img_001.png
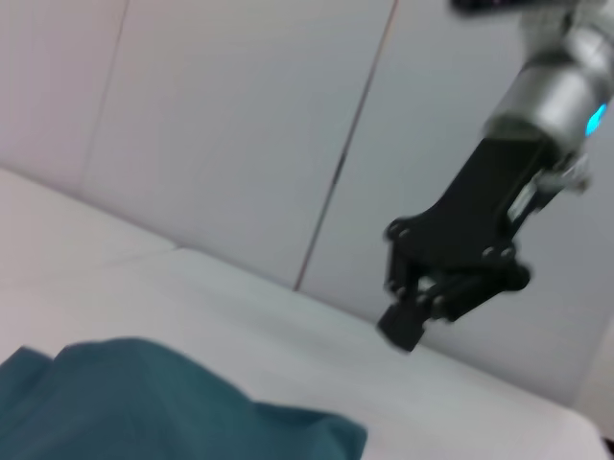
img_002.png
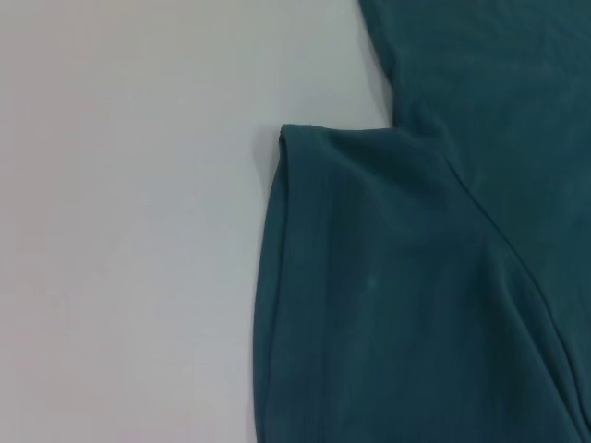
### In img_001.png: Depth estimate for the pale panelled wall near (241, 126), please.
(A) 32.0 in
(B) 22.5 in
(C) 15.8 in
(A)

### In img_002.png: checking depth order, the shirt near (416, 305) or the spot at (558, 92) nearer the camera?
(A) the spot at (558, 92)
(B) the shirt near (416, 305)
(B)

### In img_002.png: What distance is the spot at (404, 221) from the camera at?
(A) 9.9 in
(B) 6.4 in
(A)

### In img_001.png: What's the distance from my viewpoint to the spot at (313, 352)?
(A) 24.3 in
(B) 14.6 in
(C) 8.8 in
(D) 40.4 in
(A)

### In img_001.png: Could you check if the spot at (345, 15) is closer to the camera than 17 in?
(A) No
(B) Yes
(A)

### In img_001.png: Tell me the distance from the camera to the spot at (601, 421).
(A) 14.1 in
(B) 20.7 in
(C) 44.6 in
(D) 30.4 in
(D)

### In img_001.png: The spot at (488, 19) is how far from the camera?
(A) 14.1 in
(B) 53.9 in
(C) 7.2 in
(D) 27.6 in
(D)

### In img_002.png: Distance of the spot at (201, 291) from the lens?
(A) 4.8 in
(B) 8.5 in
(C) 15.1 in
(B)

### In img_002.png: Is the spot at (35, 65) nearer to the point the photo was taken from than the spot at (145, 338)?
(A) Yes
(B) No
(B)

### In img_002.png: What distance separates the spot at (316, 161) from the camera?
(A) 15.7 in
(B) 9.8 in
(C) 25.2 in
(B)

